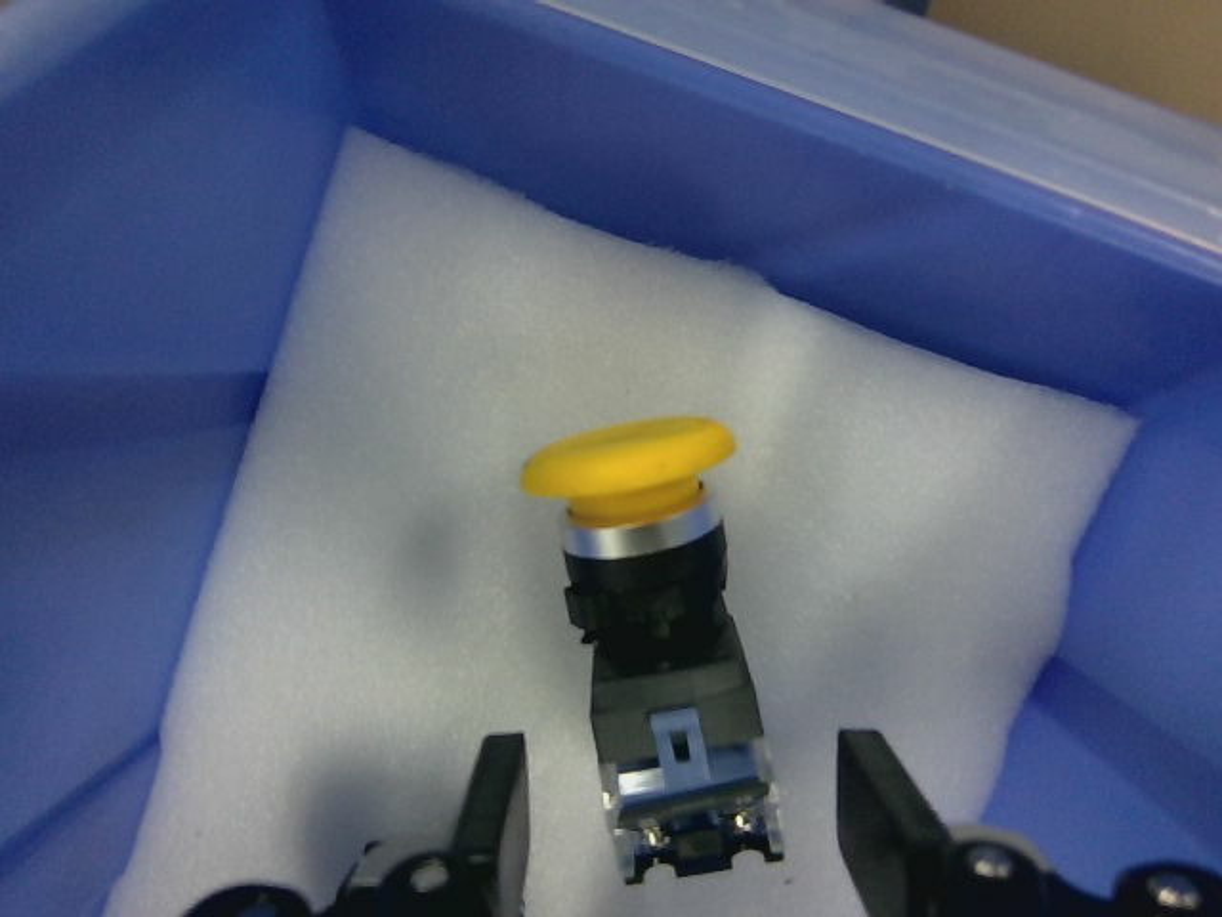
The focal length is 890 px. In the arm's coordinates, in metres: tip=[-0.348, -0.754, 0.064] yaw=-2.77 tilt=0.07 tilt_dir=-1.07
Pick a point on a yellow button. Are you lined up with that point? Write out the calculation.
Yellow button: pixel (642, 553)
Going straight down, the gripper lands at: (680, 778)
Offset right in the picture ≈ -0.006 m
Offset up in the picture ≈ 0.042 m
Picture right, in the arm's axes = (cos(yaw), sin(yaw)) = (cos(-2.77), sin(-2.77)) = (-0.932, -0.363)
Picture up, in the arm's axes = (-sin(yaw), cos(yaw)) = (0.363, -0.932)
Move = offset right × picture right + offset up × picture up = -0.006 × (-0.932, -0.363) + 0.042 × (0.363, -0.932) = (0.021, -0.037) m
New position = tip + move = (-0.348, -0.754) + (0.021, -0.037) = (-0.327, -0.791) m
Distance to move = √(0.021² + (-0.037)²) = 0.043 m
Lined up (within 0.02 m)? 0.043 ≥ 0.02, so no
